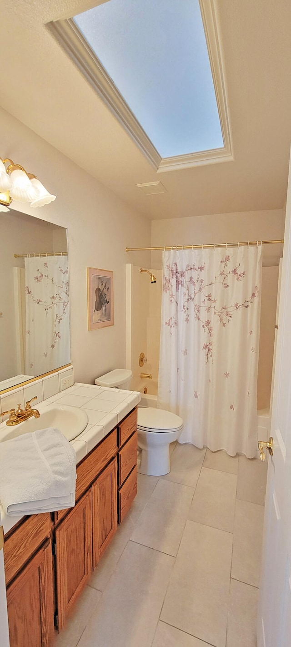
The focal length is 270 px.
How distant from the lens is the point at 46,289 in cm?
164

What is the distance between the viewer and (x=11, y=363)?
4.60ft

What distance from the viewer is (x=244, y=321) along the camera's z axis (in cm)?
235

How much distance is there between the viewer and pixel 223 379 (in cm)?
246

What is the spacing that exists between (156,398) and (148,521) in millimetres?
1149

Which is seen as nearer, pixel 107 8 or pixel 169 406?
pixel 107 8

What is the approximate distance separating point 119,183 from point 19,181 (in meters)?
1.04

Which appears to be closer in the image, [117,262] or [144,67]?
[144,67]

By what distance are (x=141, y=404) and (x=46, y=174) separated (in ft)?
7.11

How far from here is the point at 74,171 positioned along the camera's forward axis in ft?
5.94

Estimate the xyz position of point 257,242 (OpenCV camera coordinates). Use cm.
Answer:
(92, -67, 226)

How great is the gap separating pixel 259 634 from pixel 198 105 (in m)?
2.34

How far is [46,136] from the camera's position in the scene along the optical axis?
1485 mm

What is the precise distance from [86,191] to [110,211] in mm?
367

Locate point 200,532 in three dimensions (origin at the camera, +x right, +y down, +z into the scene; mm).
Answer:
(335, 1278, 1677)

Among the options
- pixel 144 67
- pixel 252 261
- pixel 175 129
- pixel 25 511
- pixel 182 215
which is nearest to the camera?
pixel 25 511

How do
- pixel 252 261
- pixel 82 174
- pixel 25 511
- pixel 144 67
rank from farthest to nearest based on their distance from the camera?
pixel 252 261 → pixel 82 174 → pixel 144 67 → pixel 25 511

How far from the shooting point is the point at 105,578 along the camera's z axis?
140 cm

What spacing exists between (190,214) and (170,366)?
1.64 meters

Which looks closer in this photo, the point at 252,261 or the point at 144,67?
the point at 144,67

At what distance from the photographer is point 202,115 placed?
4.80 feet

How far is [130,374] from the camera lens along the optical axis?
7.57ft

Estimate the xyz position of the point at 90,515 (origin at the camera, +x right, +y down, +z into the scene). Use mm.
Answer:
(-255, 893, 1274)
